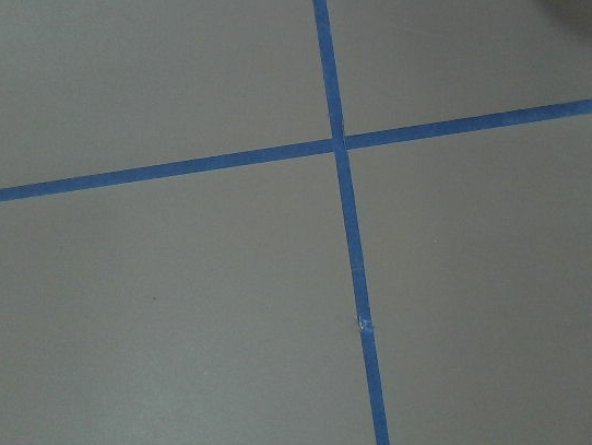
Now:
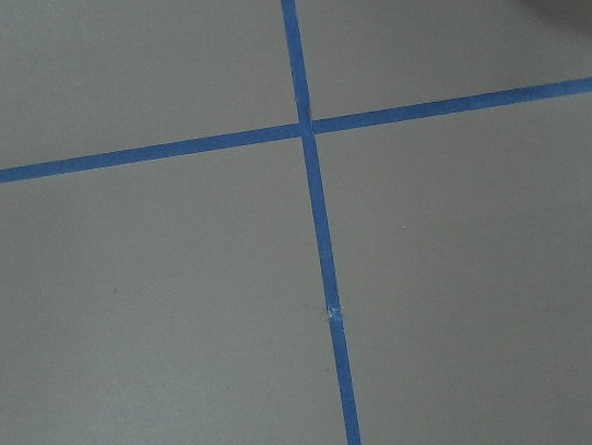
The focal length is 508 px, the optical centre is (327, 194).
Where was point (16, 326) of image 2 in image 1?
[61, 331]
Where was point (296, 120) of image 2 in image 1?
[329, 136]
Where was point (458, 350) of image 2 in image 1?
[488, 364]
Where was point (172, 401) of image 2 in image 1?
[207, 407]
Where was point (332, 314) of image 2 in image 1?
[363, 325]
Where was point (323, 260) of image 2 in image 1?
[355, 273]
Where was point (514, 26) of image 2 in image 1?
[548, 43]
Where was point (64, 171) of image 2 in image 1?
[107, 183]
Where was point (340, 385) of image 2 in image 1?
[370, 395]
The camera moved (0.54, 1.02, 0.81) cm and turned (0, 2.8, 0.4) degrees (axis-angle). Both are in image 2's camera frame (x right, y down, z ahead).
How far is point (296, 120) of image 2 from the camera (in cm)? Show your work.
In image 1: (329, 136)
Lens distortion: small
Corrected for the turn = (329, 136) rotated by (0, -2.8, -0.4) degrees = (304, 136)
Shift in y = 136 - 120 = 16 px
Pixels from centre = 136 - 194 = -58 px
Depth = (focal length * move down - pixels from centre * move ahead) / shift = (508 * 1.02 - (-58) * 0.81) / 16 = (518.16 - (-46.98)) / 16 = 565.14 / 16 = 35.3 cm
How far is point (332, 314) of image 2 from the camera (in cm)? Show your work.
In image 1: (363, 325)
Lens distortion: small
Corrected for the turn = (363, 325) rotated by (0, -2.8, -0.4) degrees = (339, 325)
Shift in y = 325 - 314 = 11 px
Pixels from centre = 325 - 194 = 131 px
Depth = (focal length * move down - pixels from centre * move ahead) / shift = (508 * 1.02 - 131 * 0.81) / 11 = (518.16 - 106.11) / 11 = 412.05 / 11 = 37.5 cm
